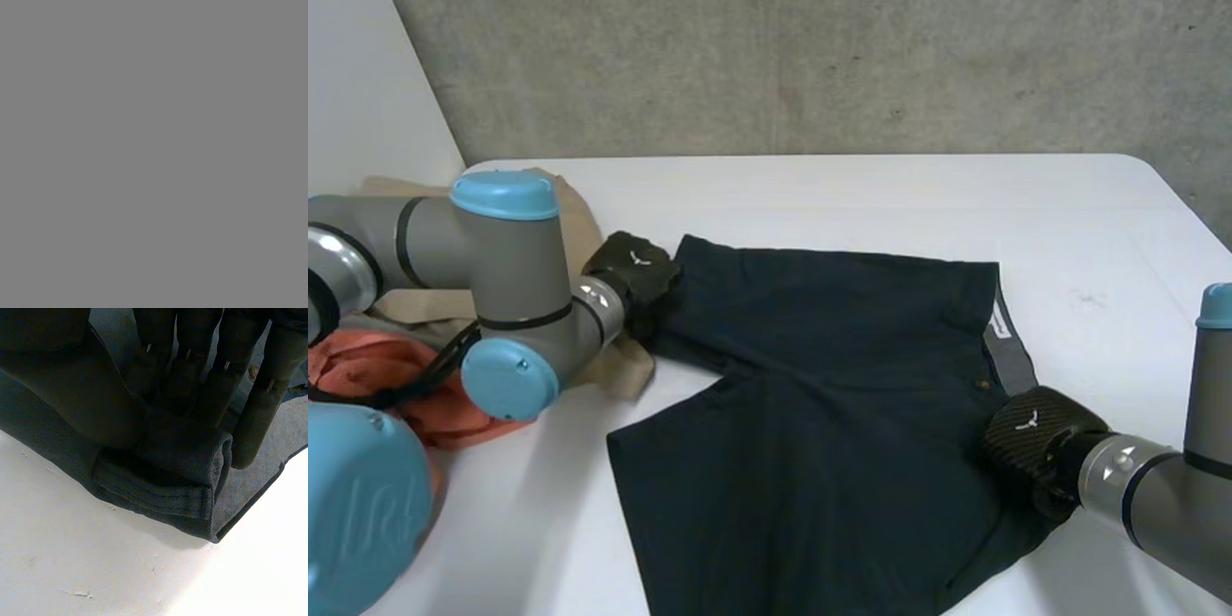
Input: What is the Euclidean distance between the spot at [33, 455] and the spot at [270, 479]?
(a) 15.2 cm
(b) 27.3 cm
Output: a
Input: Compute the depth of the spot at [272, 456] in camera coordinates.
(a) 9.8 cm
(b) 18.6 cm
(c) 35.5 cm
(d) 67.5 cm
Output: b
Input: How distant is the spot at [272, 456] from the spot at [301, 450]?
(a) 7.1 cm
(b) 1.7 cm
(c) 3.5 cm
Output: c
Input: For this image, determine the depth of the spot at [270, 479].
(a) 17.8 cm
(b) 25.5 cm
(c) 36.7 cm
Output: a
